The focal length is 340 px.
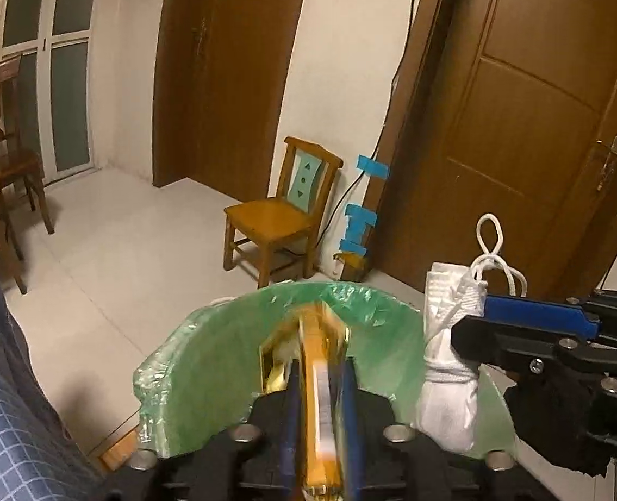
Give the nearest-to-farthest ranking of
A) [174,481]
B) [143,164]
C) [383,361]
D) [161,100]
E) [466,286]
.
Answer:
[174,481] → [466,286] → [383,361] → [161,100] → [143,164]

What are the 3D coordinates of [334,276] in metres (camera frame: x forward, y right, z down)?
(1.316, 0.103, 0.102)

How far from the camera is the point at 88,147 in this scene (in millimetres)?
1814

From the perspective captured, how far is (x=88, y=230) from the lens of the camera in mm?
1358

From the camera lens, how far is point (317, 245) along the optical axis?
1292 mm

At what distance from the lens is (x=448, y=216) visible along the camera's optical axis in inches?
46.29

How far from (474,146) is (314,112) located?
570 mm

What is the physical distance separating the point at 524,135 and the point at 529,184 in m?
0.175

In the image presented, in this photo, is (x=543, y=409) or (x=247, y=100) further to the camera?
(x=247, y=100)

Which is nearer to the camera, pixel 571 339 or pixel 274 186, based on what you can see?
pixel 571 339

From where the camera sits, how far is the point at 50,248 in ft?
3.945

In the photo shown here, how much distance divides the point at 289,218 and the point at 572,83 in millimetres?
1117

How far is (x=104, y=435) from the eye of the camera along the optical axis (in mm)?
654

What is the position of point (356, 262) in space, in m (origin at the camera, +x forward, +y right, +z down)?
(1.221, 0.178, 0.042)

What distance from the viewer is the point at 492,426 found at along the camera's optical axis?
179 mm

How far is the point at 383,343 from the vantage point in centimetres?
26.0

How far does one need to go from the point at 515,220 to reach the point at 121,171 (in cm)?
220.8

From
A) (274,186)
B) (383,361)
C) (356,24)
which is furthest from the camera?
(274,186)

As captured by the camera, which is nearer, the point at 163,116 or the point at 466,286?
the point at 466,286

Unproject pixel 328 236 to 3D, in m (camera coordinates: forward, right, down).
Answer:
(1.253, 0.075, -0.052)

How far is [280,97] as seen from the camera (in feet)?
3.718

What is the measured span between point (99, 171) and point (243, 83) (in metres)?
1.223

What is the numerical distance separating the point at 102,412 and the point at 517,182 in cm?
149.3
